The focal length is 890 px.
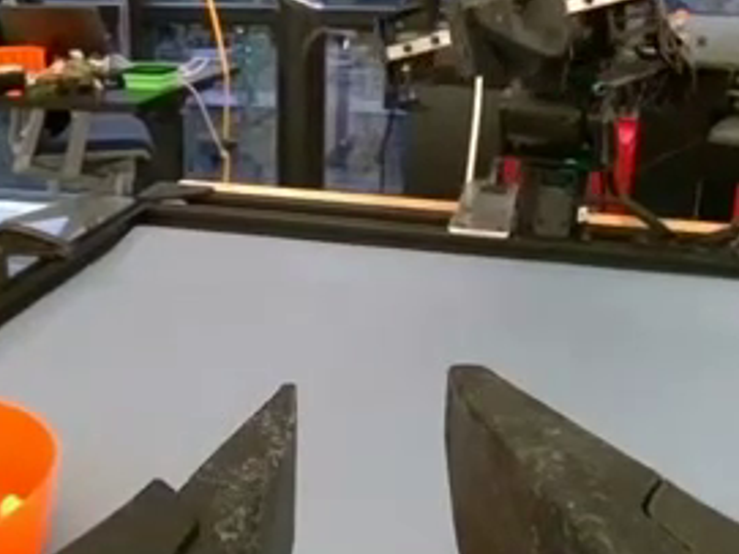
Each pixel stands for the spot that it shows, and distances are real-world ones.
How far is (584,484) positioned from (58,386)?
47.2cm

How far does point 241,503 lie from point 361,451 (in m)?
0.39

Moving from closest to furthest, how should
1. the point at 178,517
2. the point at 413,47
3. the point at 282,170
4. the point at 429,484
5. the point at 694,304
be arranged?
1. the point at 178,517
2. the point at 429,484
3. the point at 413,47
4. the point at 694,304
5. the point at 282,170

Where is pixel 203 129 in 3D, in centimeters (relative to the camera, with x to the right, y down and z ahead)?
(-52.1, -45.6, 269.2)

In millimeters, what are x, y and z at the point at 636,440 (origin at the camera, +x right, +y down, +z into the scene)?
(138, 86, 482)

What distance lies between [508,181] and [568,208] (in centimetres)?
10.1

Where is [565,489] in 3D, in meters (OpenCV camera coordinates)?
(0.016, 0.018, 0.076)

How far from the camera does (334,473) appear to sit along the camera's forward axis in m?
0.43

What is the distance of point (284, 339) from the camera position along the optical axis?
581 millimetres

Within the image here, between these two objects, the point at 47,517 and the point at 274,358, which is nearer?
the point at 47,517

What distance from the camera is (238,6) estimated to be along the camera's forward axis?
3605 mm

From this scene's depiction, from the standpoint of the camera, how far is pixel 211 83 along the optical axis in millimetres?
2550

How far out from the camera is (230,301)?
64.0 cm

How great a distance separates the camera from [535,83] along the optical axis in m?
0.70

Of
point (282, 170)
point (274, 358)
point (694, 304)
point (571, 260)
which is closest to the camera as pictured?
point (274, 358)

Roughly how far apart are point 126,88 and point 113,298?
173.0 cm

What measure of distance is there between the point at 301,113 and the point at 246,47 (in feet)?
3.62

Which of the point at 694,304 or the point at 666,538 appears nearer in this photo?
the point at 666,538

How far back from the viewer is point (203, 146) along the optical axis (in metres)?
2.76

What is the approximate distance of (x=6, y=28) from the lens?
8.119 ft

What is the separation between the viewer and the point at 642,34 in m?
0.58

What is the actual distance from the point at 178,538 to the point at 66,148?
3.46 m

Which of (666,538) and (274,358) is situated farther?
(274,358)
